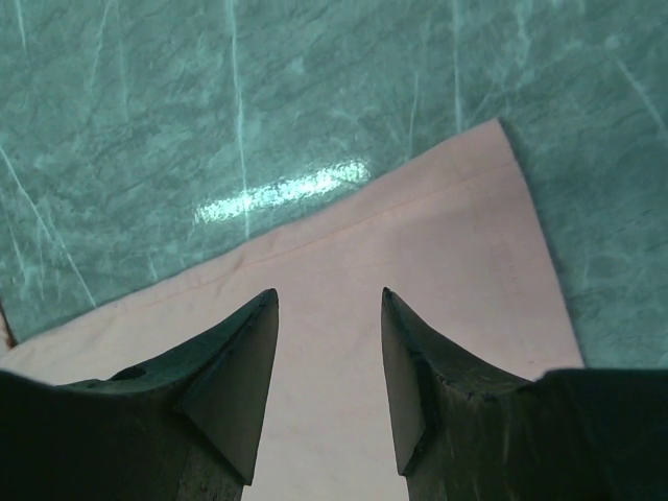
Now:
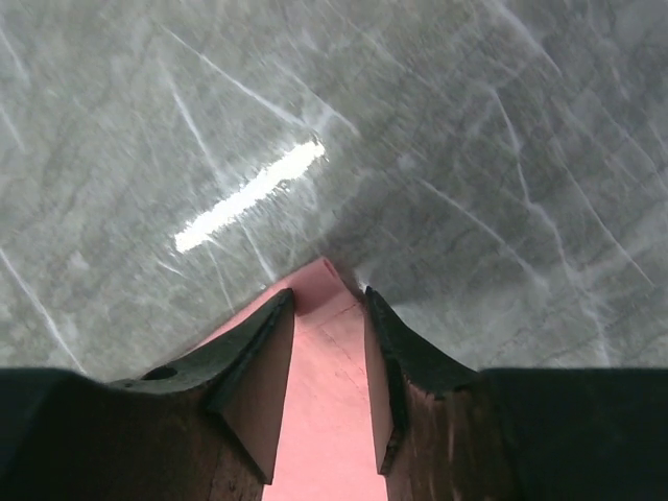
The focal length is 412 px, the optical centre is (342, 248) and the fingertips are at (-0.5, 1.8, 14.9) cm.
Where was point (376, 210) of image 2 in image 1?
[571, 76]
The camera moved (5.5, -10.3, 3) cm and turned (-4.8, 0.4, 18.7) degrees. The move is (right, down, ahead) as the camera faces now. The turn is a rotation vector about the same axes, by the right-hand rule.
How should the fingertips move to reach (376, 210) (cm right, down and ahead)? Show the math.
In image 1: (571, 76)
Lens distortion: small
Corrected for the turn = (571, 76) rotated by (4.8, -0.4, -18.7) degrees = (502, -33)
Disparity in y = -33 - 210 = -243 px
Pixels from centre = -33 - 248 = -281 px
Depth = (focal length * move down - pixels from centre * move ahead) / disparity = (412 * (-10.3) - (-281) * 3) / (-243) = (-4243.6 - (-843)) / (-243) = -3400.6 / (-243) = 14.0 cm
Right of the camera = (x - centre x) * depth / focal length = (376 - 342) * 14.0 / 412 = 1.2 cm
Down from the camera = (y - centre y) * depth / focal length = (210 - 248) * 14.0 / 412 = -1.3 cm
Offset = (right, down, depth) - fingertips = (1.2, -1.3, 14.0) - (-0.5, 1.8, 14.9) = (1.7, -3.1, -0.9) cm
If I closed now, would that point be between the fingertips? no
